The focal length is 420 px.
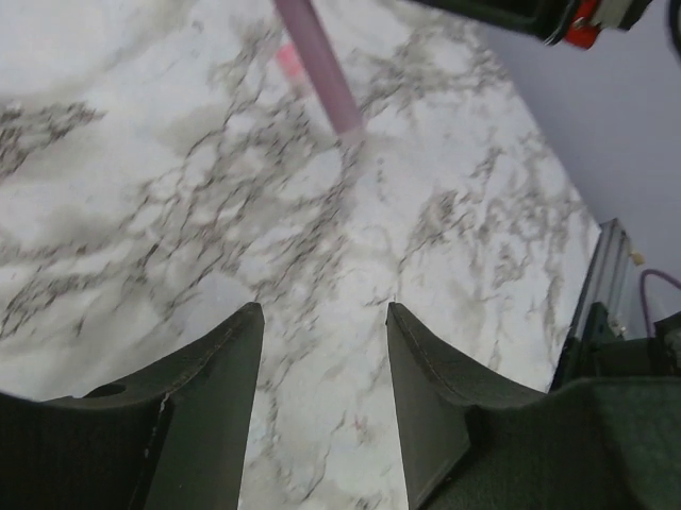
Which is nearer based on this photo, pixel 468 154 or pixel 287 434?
pixel 287 434

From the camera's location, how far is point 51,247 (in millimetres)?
187

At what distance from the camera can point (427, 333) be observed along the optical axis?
0.375 ft

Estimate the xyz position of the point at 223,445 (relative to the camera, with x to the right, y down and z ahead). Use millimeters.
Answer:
(-29, 45, 100)

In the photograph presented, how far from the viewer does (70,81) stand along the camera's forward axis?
8.49 inches

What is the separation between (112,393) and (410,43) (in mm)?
478

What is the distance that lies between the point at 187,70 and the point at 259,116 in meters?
0.052

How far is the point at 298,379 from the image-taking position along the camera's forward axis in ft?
0.795

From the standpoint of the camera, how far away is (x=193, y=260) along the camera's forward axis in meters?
0.226

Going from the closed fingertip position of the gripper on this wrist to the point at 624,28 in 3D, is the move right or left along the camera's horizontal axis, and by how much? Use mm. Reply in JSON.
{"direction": "right", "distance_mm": 77}

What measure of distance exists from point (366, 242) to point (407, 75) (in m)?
0.216

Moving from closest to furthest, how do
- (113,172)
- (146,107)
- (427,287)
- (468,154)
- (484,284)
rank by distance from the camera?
(113,172)
(146,107)
(427,287)
(484,284)
(468,154)

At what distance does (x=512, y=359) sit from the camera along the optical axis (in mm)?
383

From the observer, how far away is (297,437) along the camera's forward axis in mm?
231

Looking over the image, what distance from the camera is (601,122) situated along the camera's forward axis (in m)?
0.602

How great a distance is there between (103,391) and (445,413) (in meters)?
0.061

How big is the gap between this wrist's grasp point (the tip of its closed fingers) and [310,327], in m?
0.113

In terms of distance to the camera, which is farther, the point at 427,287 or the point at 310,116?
the point at 427,287

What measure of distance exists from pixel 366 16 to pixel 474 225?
9.33 inches

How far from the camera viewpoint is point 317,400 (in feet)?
0.806

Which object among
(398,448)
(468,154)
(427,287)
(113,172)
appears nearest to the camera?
(113,172)

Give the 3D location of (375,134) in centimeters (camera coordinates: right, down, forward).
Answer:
(2.7, -10.9, 36.2)

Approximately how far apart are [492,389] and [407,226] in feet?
0.920

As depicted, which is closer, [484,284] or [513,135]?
[484,284]

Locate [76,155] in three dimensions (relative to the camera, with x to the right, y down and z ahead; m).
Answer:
(-0.133, -0.052, 0.206)

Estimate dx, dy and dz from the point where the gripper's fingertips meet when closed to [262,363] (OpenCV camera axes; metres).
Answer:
(-0.039, 0.039, 0.083)

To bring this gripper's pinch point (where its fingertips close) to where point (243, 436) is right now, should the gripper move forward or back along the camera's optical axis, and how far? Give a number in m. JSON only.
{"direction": "back", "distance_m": 0.029}
